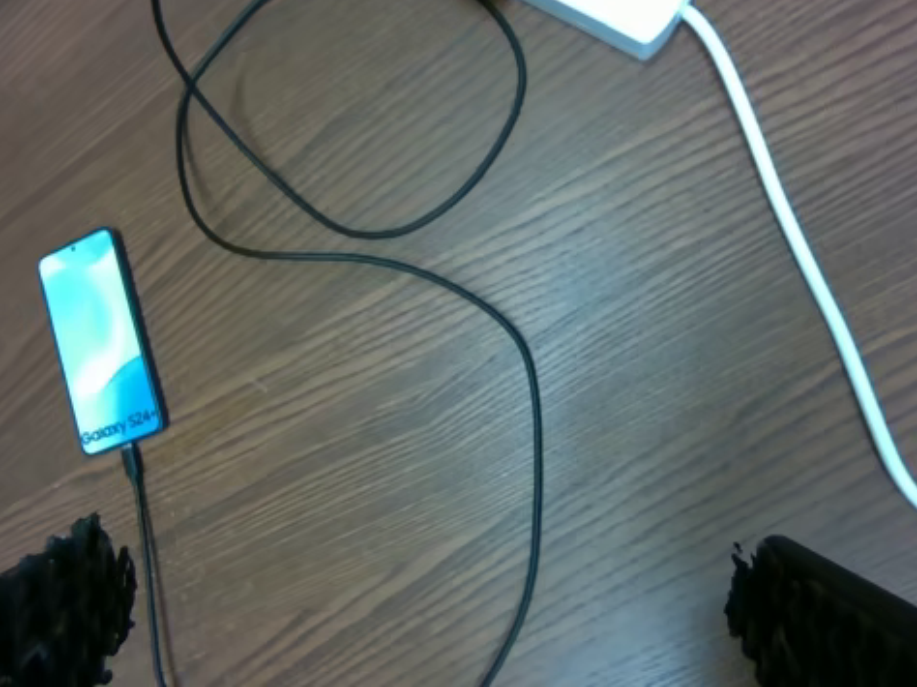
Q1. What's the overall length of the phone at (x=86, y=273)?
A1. around 6.1in

